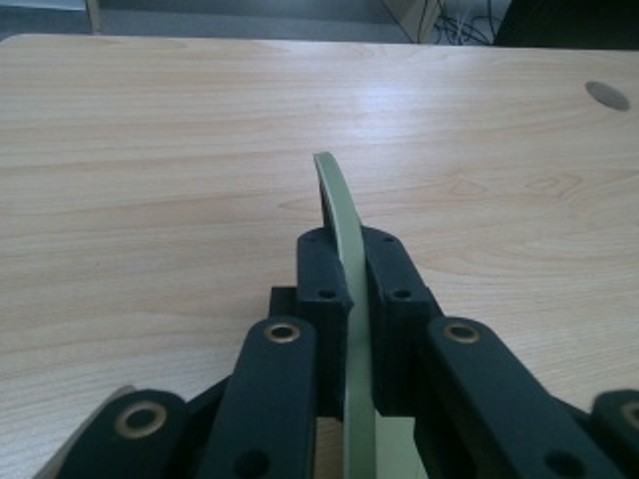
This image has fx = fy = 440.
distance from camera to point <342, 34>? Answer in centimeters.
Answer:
approximately 157.3 cm
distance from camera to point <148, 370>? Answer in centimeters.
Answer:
approximately 18.8 cm
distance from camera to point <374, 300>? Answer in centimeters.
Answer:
approximately 8.7 cm
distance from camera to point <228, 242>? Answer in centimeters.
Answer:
approximately 23.9 cm
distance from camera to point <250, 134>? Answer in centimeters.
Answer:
approximately 29.5 cm
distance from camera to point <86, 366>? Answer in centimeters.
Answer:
approximately 18.3 cm
